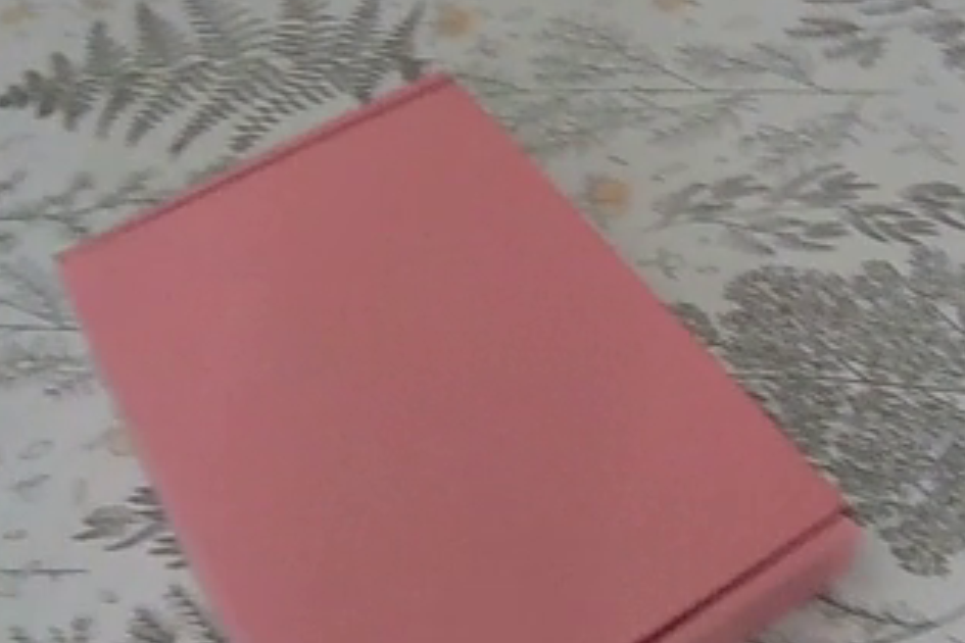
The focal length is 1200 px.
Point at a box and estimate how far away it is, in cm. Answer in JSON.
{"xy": [439, 448], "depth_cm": 29.4}
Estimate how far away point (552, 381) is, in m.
0.305
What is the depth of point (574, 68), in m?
0.418
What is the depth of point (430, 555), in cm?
27.7
